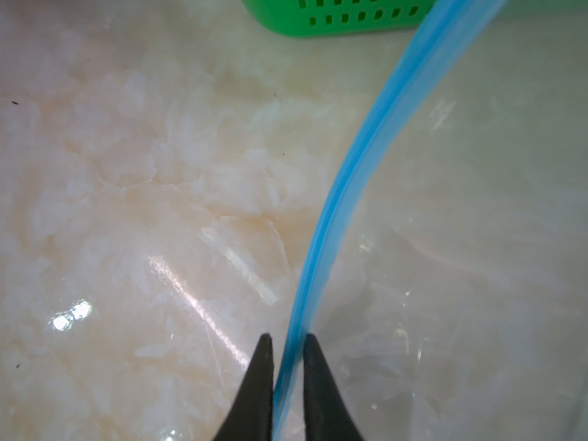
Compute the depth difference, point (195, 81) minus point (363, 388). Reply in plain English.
With point (363, 388) set to zero depth, point (195, 81) sits at 0.8 in.
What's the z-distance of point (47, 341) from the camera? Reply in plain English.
The distance from the camera to point (47, 341) is 5.5 in.
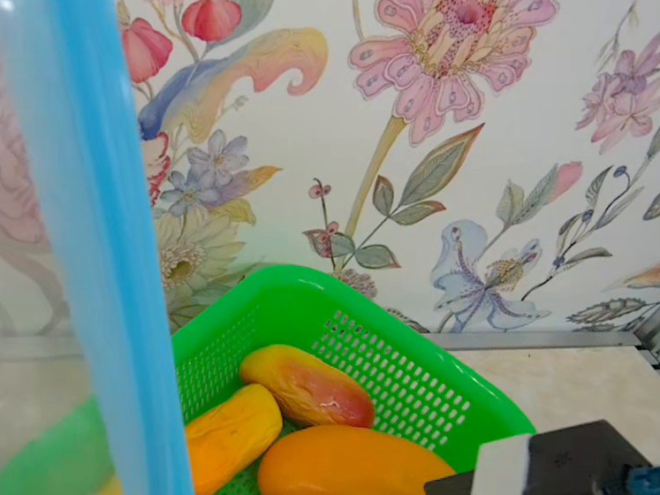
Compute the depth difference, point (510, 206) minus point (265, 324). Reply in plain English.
With point (265, 324) set to zero depth, point (510, 206) sits at 5.2 in.
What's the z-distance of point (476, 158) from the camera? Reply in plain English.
The distance from the camera to point (476, 158) is 23.4 in.
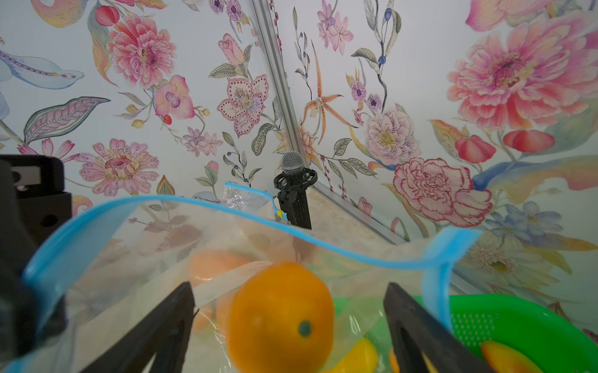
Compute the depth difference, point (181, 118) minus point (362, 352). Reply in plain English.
With point (362, 352) set to zero depth, point (181, 118) sits at 10.0 in.
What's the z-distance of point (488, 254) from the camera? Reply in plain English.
The distance from the camera to point (488, 254) is 13.4 in.
